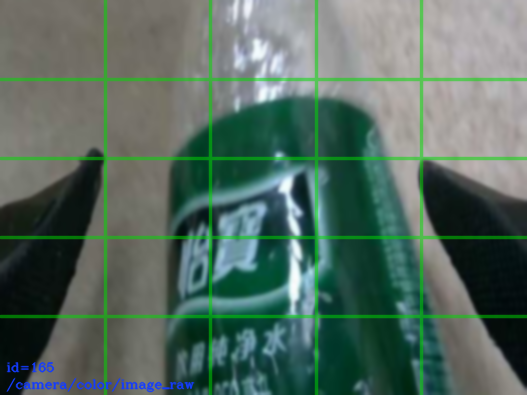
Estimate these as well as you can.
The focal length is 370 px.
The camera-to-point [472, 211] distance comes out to 10.3 cm.
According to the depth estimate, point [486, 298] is 9.9 cm from the camera.
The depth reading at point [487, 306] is 9.9 cm.
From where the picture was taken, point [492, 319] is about 9.7 cm away.
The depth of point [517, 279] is 8.8 cm.
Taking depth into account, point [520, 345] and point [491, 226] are 2.1 cm apart.
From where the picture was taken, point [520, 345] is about 8.8 cm away.
